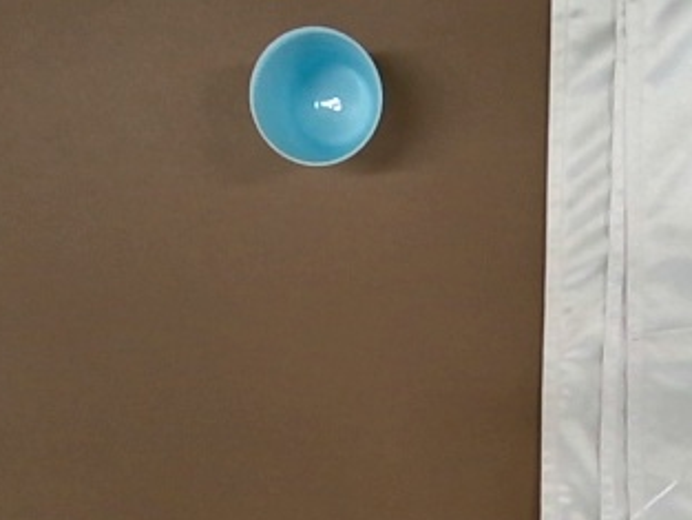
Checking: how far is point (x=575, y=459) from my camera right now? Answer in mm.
Roughly 589 mm.

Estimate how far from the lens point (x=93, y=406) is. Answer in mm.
Roughly 629 mm.

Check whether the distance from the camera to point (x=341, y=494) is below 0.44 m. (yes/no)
No.

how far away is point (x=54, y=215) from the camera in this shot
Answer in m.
Roughly 0.617 m.

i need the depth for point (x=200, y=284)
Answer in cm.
Roughly 61.0 cm.

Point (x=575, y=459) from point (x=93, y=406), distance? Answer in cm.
Roughly 35.0 cm.

